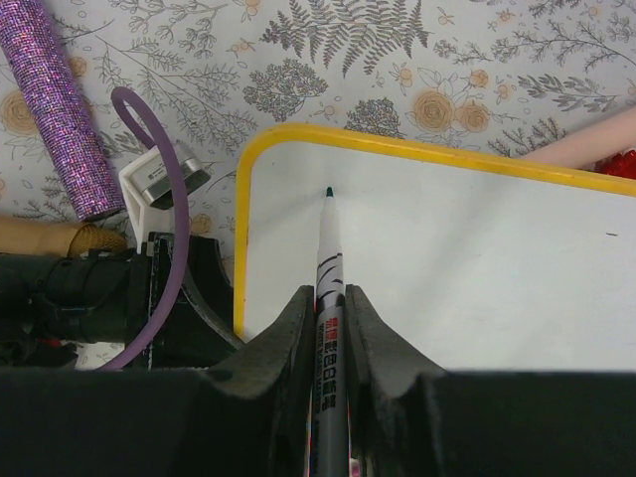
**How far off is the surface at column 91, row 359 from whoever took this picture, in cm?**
36.7 cm

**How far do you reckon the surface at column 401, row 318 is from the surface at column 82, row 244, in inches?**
9.5 in

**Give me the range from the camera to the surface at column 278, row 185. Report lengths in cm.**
18.5 cm

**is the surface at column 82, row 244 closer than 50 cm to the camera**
yes

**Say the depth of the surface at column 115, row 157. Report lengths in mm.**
377 mm

